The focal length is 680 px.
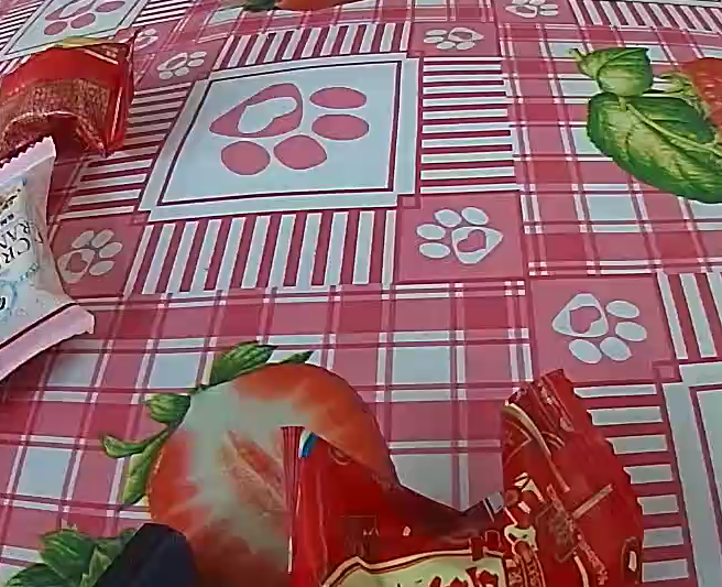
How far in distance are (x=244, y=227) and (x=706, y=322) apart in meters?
0.112

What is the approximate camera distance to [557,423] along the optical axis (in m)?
0.099

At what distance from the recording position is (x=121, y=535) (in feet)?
0.398

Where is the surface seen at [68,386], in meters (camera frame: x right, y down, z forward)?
(-0.068, 0.020, 0.146)

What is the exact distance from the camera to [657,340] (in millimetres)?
132

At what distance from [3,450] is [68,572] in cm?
3.6

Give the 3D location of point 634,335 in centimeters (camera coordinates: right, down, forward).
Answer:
(5.7, 0.8, 13.4)

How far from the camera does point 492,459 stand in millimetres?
121

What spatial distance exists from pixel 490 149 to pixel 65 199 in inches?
4.91

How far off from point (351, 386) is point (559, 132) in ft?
0.311

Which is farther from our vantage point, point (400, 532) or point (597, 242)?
point (597, 242)

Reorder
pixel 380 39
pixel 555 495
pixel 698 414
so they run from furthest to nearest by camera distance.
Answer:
pixel 380 39 → pixel 698 414 → pixel 555 495

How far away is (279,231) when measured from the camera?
0.549 feet

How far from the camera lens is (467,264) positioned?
0.152 metres

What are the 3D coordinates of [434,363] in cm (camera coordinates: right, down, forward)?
(1.5, 1.4, 13.7)

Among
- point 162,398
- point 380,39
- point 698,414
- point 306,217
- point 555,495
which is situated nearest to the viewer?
point 555,495

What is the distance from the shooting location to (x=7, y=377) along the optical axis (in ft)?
0.494

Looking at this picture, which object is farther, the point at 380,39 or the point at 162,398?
the point at 380,39

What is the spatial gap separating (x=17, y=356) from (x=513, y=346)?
0.109m

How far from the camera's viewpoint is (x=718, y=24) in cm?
21.6

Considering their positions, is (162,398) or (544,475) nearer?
(544,475)

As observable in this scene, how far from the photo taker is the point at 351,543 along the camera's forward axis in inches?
3.55

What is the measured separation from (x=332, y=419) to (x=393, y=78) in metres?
0.118
